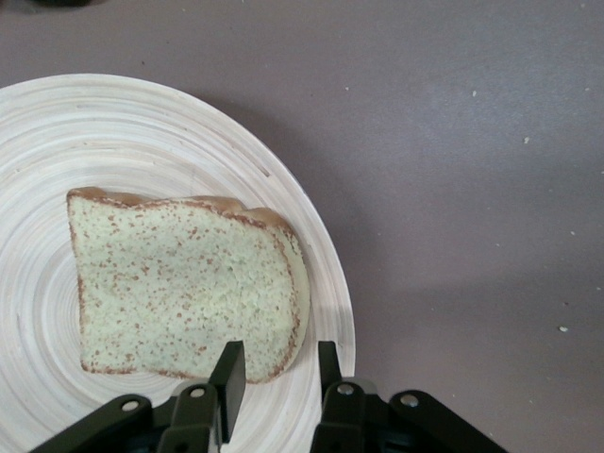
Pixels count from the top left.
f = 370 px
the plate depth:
20 cm
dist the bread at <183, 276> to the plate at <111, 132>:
9 cm
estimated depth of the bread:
20 cm
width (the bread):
13 cm
